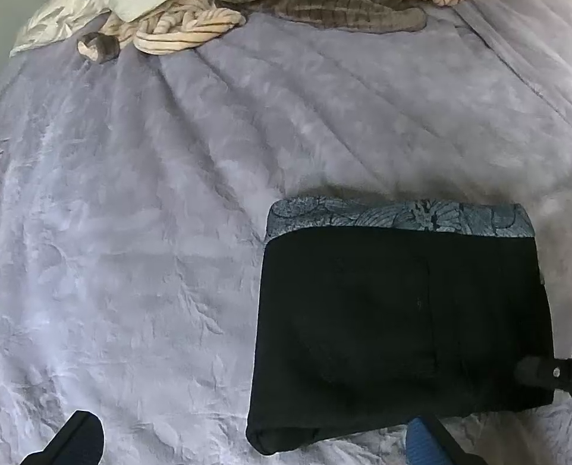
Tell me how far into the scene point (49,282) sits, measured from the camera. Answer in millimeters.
364mm

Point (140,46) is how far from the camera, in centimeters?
53.1cm

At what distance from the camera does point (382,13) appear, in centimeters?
54.6cm

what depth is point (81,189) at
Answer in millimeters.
416mm

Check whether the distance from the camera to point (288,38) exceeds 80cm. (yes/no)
No

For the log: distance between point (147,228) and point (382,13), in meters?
0.525m

